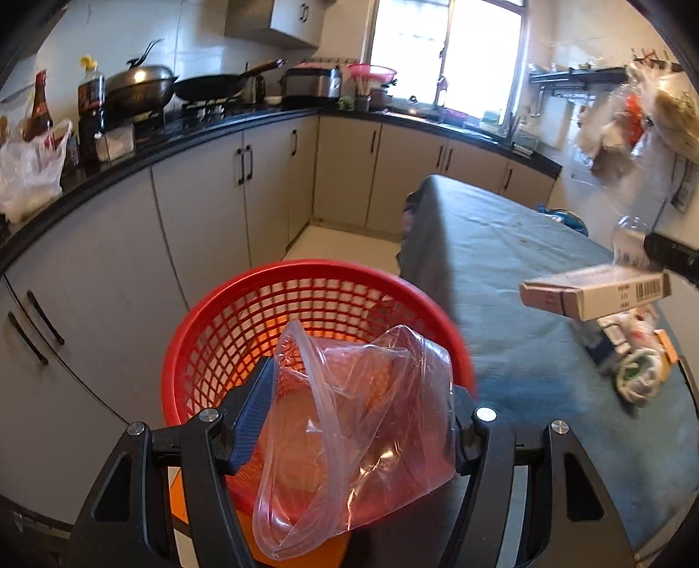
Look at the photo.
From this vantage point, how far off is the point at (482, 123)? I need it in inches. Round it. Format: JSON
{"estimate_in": 59}
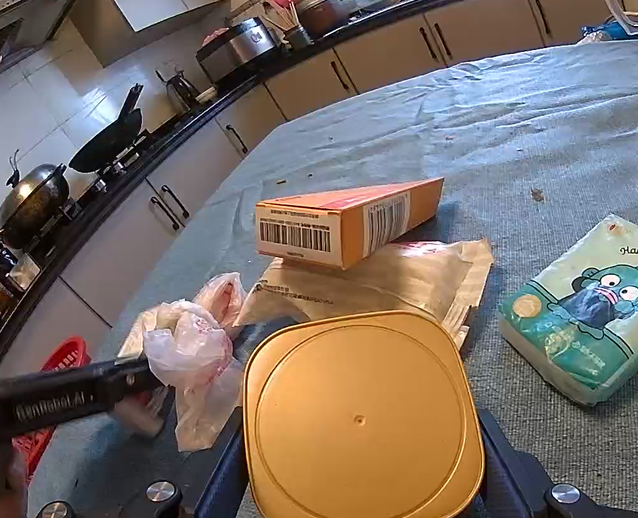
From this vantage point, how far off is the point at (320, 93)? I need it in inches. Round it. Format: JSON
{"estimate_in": 59}
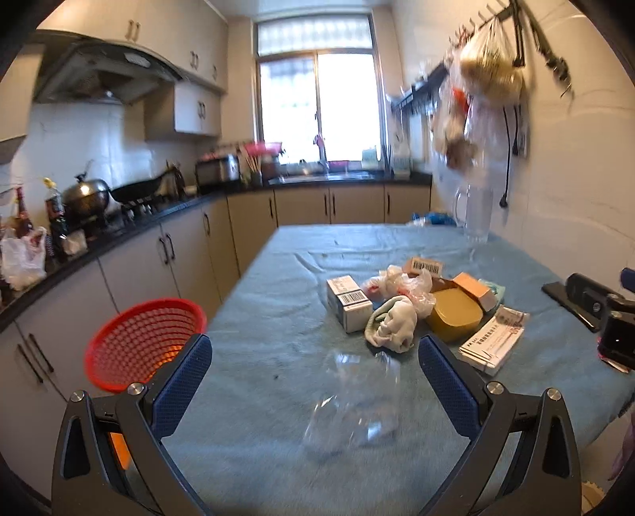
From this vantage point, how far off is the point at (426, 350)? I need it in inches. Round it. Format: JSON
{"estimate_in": 4}
